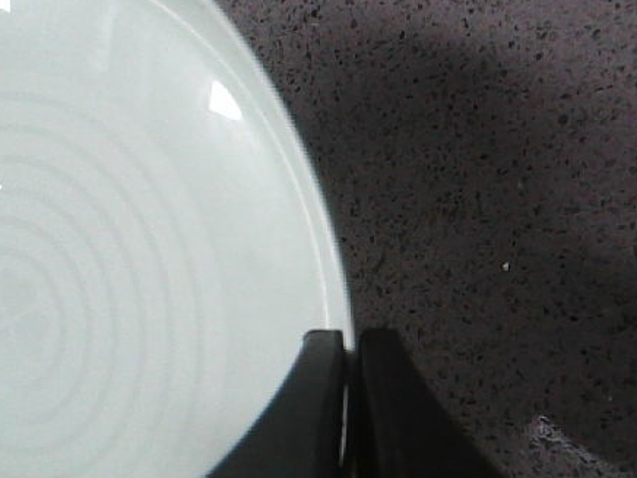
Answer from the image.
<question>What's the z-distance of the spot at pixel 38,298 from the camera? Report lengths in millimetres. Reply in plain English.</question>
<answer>The depth of the spot at pixel 38,298 is 157 millimetres.</answer>
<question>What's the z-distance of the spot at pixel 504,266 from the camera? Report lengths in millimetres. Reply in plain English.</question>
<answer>The depth of the spot at pixel 504,266 is 232 millimetres.</answer>
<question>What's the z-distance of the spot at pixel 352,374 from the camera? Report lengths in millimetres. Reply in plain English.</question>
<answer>The depth of the spot at pixel 352,374 is 106 millimetres.</answer>
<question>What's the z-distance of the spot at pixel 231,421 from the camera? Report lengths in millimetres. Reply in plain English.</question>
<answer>The depth of the spot at pixel 231,421 is 139 millimetres.</answer>
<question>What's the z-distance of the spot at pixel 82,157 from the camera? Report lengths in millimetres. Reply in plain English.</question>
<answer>The depth of the spot at pixel 82,157 is 150 millimetres.</answer>
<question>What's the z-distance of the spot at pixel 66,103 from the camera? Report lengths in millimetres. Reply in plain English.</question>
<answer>The depth of the spot at pixel 66,103 is 151 millimetres.</answer>
